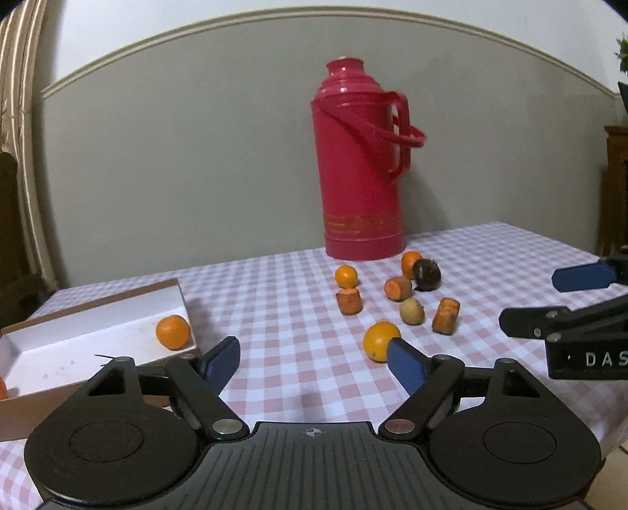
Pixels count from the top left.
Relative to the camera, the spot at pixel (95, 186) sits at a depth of 0.532 m.
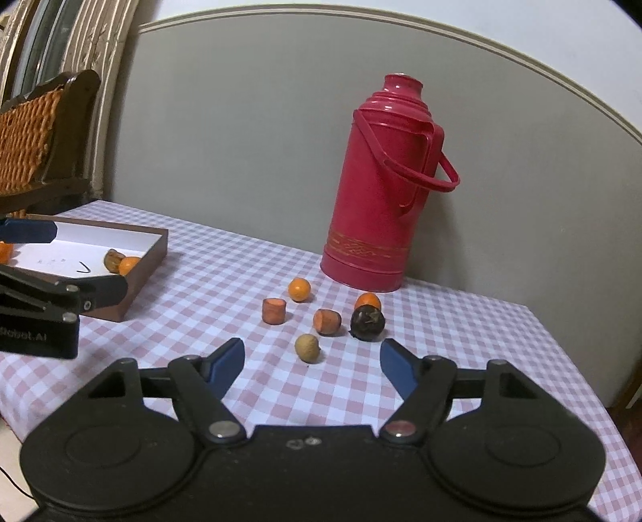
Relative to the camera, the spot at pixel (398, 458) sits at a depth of 0.048 m.
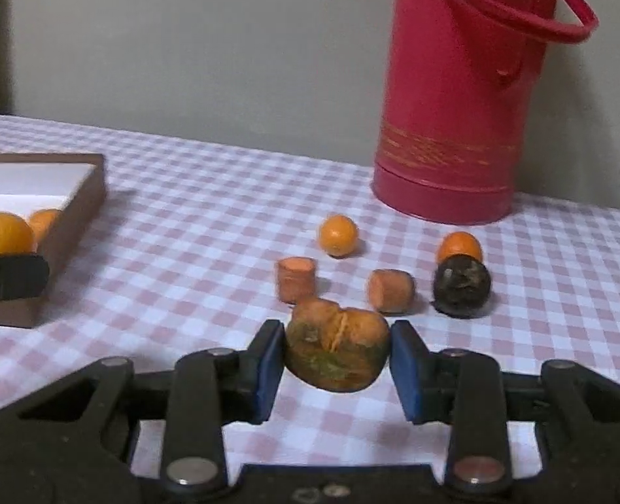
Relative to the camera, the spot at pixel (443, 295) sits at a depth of 0.317 m.
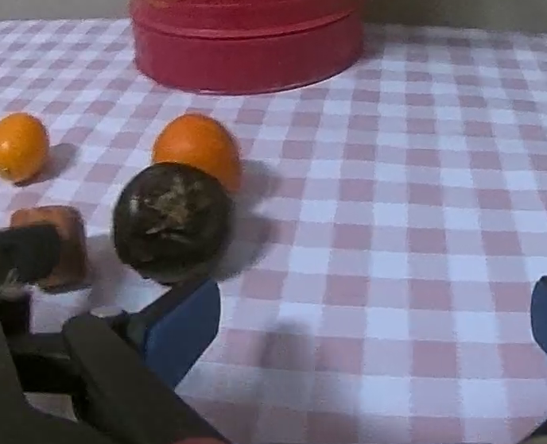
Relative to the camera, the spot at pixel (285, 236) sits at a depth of 0.233 m.
